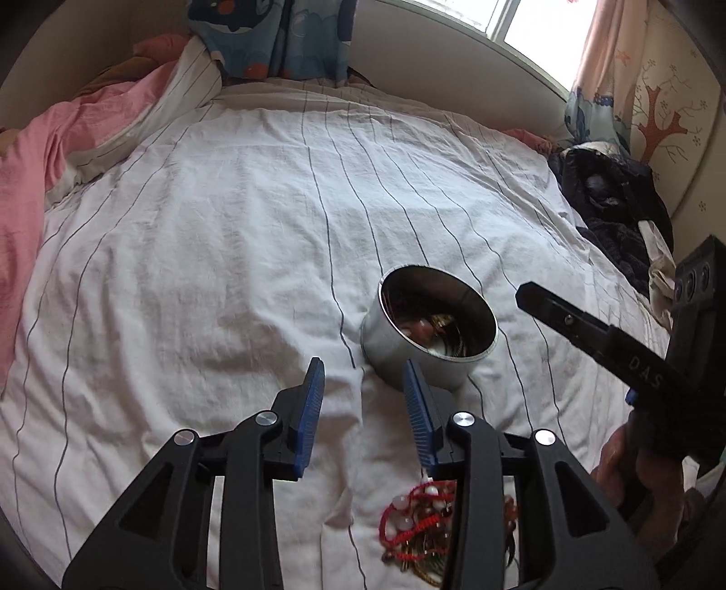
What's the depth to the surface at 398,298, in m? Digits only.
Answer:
0.227
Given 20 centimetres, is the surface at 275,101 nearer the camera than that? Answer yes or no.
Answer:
no
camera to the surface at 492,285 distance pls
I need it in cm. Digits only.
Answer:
29.5
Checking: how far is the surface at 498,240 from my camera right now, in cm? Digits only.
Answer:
35.9
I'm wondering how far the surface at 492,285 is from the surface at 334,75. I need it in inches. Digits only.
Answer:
31.7
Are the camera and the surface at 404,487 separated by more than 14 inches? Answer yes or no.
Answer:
no
